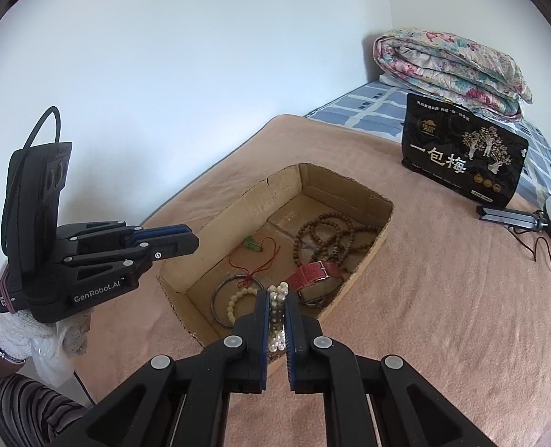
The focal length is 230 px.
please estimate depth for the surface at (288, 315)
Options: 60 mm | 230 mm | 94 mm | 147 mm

94 mm

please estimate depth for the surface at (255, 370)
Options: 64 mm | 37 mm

64 mm

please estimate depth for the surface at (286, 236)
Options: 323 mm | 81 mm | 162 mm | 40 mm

323 mm

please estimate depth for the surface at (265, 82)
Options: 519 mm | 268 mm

519 mm

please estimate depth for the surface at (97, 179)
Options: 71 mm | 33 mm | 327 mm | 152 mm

327 mm

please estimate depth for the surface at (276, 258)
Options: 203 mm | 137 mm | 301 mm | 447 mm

301 mm

